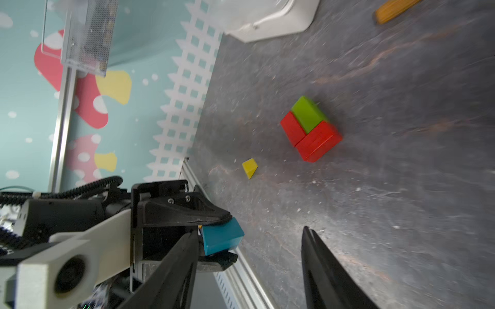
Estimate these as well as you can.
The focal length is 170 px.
- the green bar located at (306, 112) separation from fingertips (cm): 24
- gap fingertips the red bar located at (293, 129) (cm): 24
- gap fingertips the blue block (cm): 5
